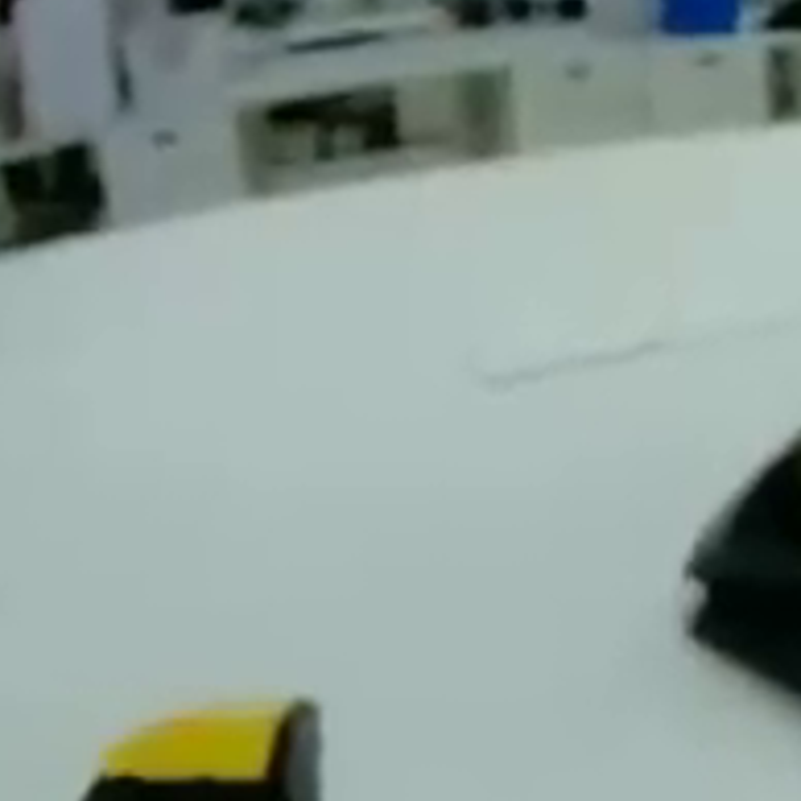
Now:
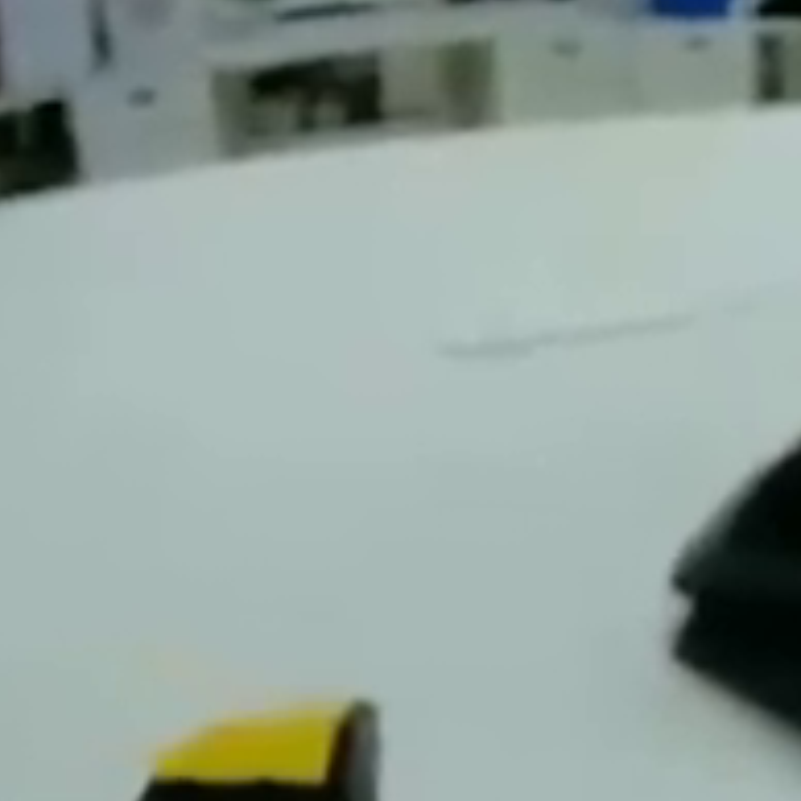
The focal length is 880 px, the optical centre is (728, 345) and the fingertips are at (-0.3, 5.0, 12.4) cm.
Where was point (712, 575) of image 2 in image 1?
[720, 564]
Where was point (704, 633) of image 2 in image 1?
[717, 616]
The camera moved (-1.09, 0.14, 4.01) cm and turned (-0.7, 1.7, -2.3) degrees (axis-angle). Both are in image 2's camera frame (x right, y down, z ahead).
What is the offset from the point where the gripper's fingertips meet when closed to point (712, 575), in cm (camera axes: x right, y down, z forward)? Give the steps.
Match in image 1: (720, 564)
Lens distortion: small
With the camera's turn undone = (720, 564) rotated by (0.7, -1.7, 2.3) degrees = (685, 552)
Parallax in x = 685 - 712 = -27 px
Pixels from centre = 685 - 728 = -43 px
Depth = (focal length * move right - pixels from centre * move ahead) / parallax = (880 * (-1.09) - (-43) * 4.01) / (-27) = (-959.2 - (-172.43)) / (-27) = -786.77 / (-27) = 29.1 cm
Right of the camera: about -0.6 cm
Down from the camera: about 7.8 cm
Offset = (right, down, depth) - fingertips = (-0.6, 7.8, 29.1) - (-0.3, 5.0, 12.4) = (-0.3, 2.8, 16.7) cm
Between the fingers? no
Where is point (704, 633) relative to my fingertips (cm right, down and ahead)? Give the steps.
Match in image 1: (717, 616)
Lens distortion: small
With the camera's turn undone = (717, 616) rotated by (0.7, -1.7, 2.3) degrees = (680, 603)
Parallax in y = 603 - 633 = -30 px
Pixels from centre = 603 - 345 = 258 px
Depth = (focal length * move down - pixels from centre * move ahead) / parallax = (880 * 0.14 - 258 * 4.01) / (-30) = (123.2 - 1034.58) / (-30) = -911.38 / (-30) = 30.4 cm
Right of the camera: about -0.9 cm
Down from the camera: about 10.4 cm
Offset = (right, down, depth) - fingertips = (-0.9, 10.4, 30.4) - (-0.3, 5.0, 12.4) = (-0.6, 5.4, 18.0) cm
Between the fingers? no
